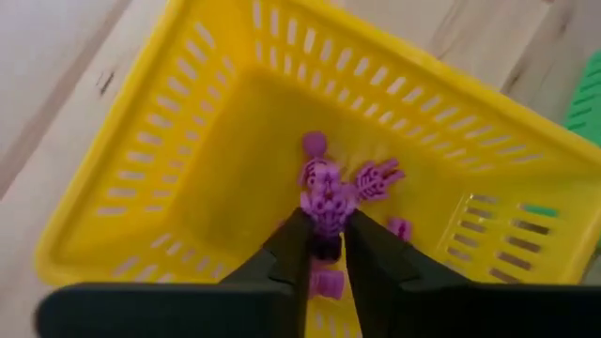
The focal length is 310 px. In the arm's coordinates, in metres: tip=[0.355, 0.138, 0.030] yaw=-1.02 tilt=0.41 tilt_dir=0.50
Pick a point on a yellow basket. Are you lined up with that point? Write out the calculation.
Yellow basket: pixel (259, 70)
Spot straight below the gripper: (330, 224)
Gap right in the image: about -0.030 m
Gap up in the image: about 0.070 m
Image right, in the arm's axes = (cos(yaw), sin(yaw)) = (cos(-1.02), sin(-1.02)) = (0.523, -0.852)
Image up, in the arm's axes = (-sin(yaw), cos(yaw)) = (0.852, 0.523)
Move = gap right * image right + gap up * image up = -0.030 * (0.523, -0.852) + 0.070 * (0.852, 0.523) = (0.044, 0.062) m
New position = tip + move = (0.355, 0.138) + (0.044, 0.062) = (0.399, 0.200) m
Length of the move = sqrt(0.044^2 + 0.062^2) = 0.076 m
Lined up (within 0.02 m)? 0.076 >= 0.02, so no
